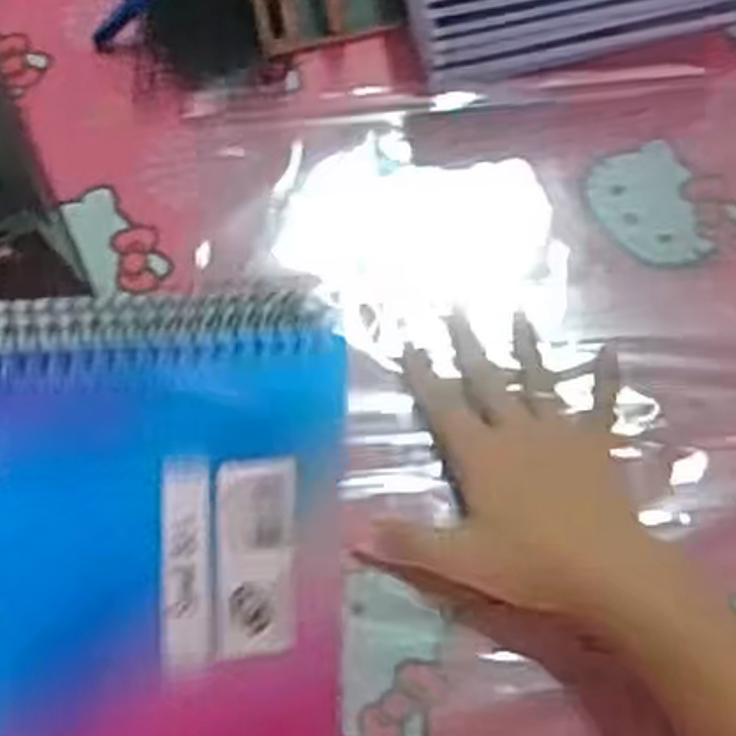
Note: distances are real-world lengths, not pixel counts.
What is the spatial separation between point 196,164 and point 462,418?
8.74 inches

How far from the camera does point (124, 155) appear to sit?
2.314 ft

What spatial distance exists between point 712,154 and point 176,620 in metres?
0.447

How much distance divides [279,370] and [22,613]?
10.5 centimetres

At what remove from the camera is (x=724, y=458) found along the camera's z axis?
617mm

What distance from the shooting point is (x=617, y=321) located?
0.652 meters

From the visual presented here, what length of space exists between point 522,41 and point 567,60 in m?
0.039

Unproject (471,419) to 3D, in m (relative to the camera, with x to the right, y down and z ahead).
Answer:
(0.051, 0.026, 0.610)

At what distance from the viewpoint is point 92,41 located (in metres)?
0.735

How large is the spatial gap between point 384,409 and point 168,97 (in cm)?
24.5

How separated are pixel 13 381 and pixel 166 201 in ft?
1.154

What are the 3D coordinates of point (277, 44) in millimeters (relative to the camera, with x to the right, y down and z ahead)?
(-54, -194, 717)

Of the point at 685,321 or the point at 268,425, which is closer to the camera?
the point at 268,425

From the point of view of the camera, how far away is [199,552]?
376mm

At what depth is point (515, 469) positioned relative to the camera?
0.592 metres

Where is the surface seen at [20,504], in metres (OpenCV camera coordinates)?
(-0.102, 0.040, 0.357)

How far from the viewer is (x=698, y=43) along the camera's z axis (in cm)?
72.7

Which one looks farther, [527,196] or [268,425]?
[527,196]

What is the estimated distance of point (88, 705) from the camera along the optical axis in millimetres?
378

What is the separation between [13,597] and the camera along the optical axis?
14.26 inches
